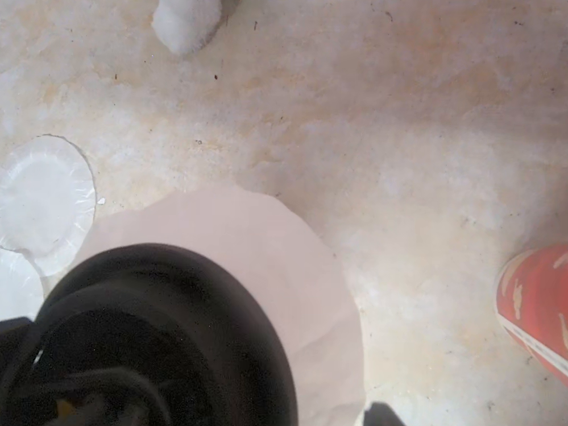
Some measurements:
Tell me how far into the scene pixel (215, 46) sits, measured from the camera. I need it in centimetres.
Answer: 31.1 centimeters
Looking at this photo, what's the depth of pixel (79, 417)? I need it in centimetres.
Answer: 8.6 centimeters
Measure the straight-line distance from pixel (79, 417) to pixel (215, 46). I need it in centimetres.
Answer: 28.3 centimeters
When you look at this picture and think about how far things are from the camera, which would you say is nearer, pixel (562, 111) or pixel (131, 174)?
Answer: pixel (562, 111)
